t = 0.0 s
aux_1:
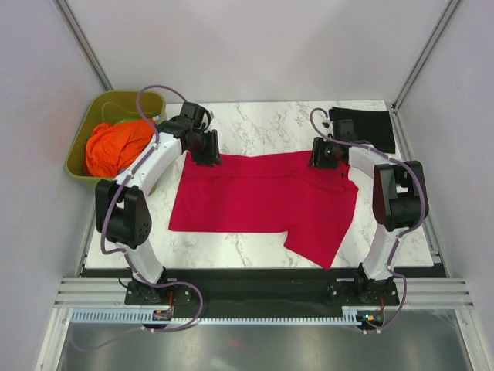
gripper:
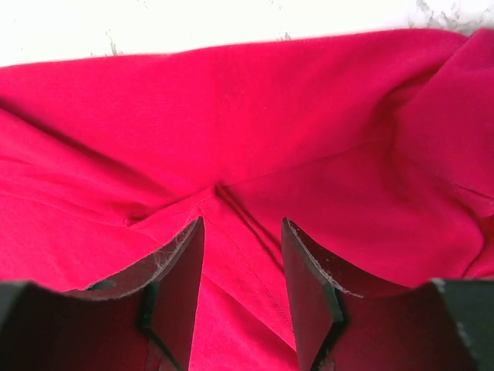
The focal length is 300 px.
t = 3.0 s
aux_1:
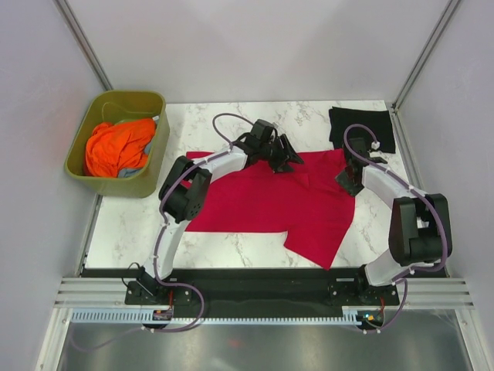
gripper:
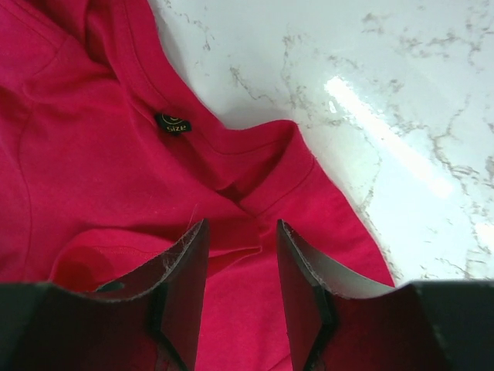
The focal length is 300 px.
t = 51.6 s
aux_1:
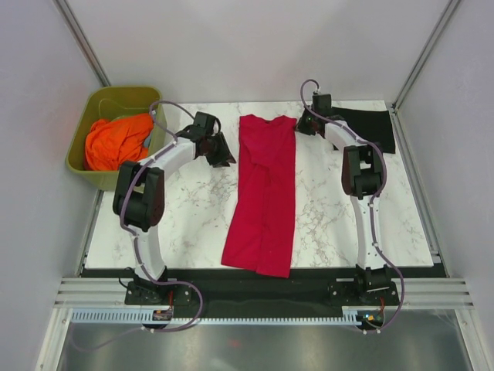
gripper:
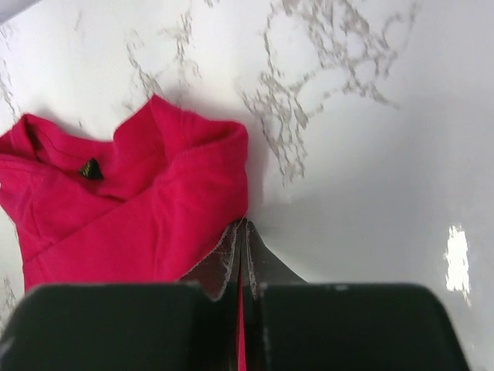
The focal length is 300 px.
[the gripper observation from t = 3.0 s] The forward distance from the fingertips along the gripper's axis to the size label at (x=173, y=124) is 5.2 cm.
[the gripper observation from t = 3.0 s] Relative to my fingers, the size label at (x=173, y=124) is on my left.
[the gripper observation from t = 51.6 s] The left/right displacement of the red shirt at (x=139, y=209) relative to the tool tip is 6.0 cm to the left.
